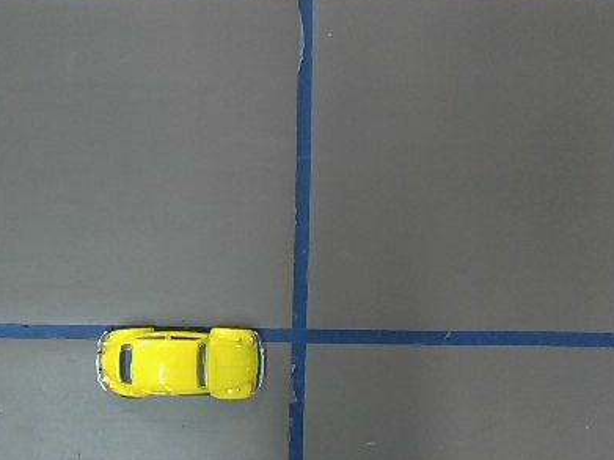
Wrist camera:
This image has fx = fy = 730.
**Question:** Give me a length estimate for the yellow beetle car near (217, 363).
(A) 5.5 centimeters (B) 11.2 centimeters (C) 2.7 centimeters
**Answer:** B

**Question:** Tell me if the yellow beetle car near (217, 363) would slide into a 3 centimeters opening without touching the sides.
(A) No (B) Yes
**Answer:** A

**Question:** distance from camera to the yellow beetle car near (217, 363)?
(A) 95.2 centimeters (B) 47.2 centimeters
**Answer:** B

